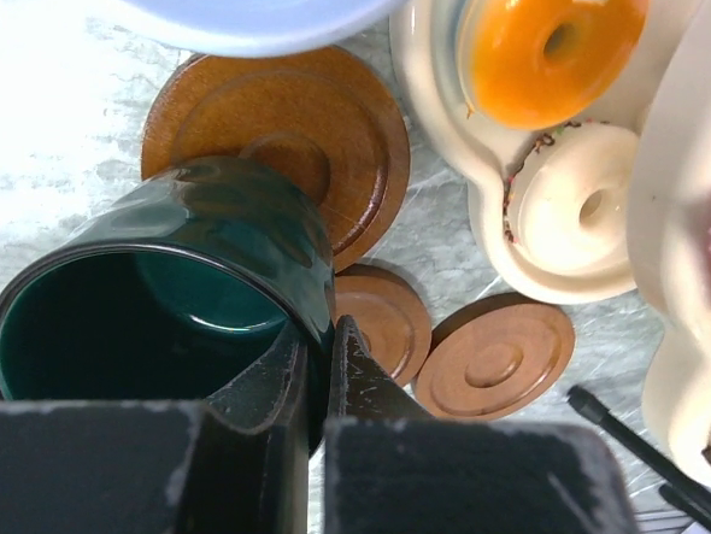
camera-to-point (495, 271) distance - 26.7 cm
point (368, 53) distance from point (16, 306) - 14.4 cm
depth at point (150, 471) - 3.1 cm
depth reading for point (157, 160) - 17.7 cm
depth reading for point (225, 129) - 17.8 cm
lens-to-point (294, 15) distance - 8.0 cm
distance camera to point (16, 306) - 11.4 cm
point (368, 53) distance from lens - 18.0 cm
